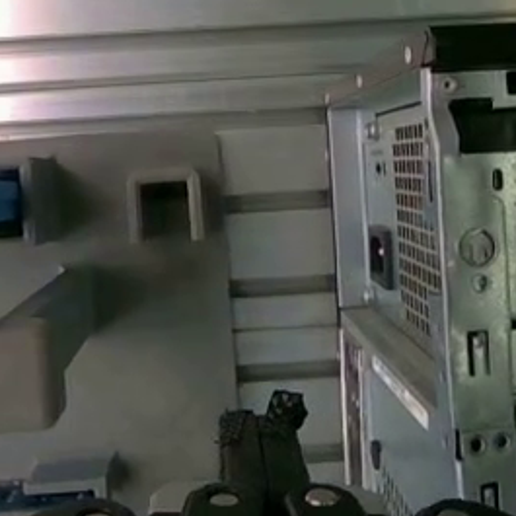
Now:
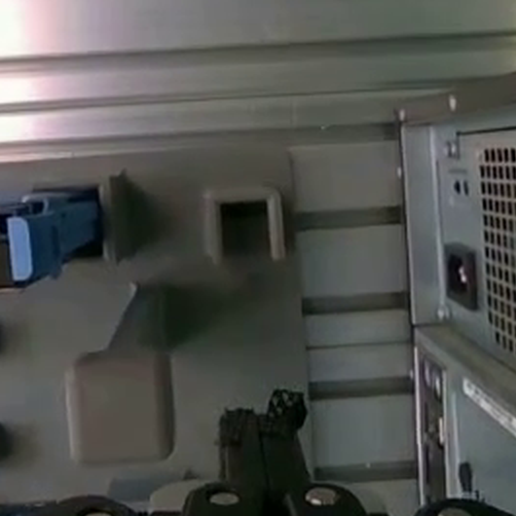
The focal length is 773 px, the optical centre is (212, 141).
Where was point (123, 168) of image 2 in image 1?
[54, 151]
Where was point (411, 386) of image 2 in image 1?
[338, 368]
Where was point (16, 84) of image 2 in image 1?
out of view
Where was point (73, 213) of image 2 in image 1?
out of view
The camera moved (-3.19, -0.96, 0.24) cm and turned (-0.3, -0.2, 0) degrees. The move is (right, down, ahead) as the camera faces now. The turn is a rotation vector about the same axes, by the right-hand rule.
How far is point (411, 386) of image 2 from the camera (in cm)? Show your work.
Same point in image 1: (338, 368)
Lens distortion: small
Corrected for the turn = (338, 368) rotated by (0.3, 0.2, 0) degrees = (341, 364)
Shift in x = 341 - 411 = -70 px
Pixels from centre = 341 - 212 = 129 px
Depth = (focal length × move right - pixels from centre × move ahead) / shift = (773 × (-3.19) - 129 × 0.24) / (-70) = (-2465.87 - 30.96) / (-70) = -2496.83 / (-70) = 35.7 cm
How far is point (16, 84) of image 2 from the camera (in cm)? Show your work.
Same point in image 1: out of view, so can't triangulate
Depth by eye ≈ 36.2 cm
